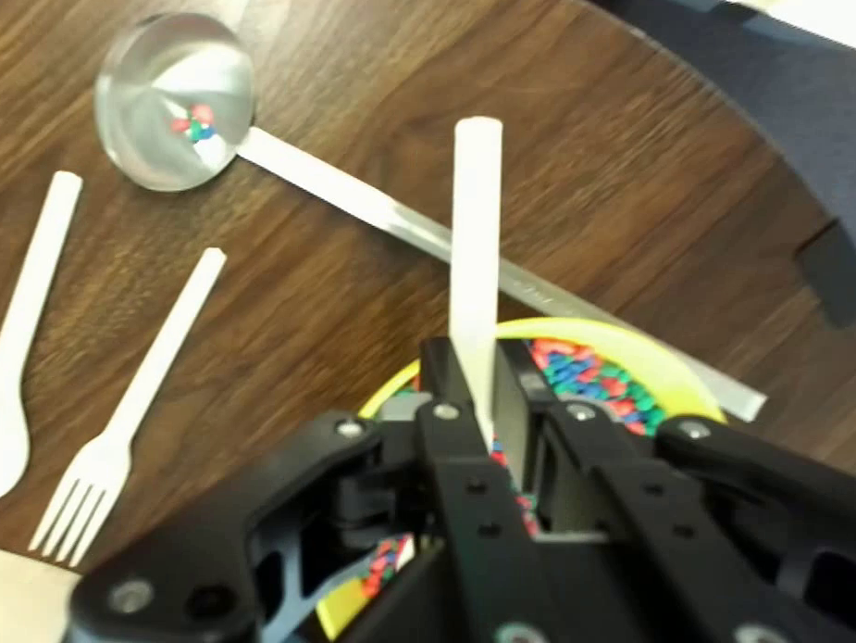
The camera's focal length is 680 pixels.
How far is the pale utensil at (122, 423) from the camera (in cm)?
31.2
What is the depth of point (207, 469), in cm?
31.5
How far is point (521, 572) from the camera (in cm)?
7.9
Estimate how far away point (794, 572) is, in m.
0.104
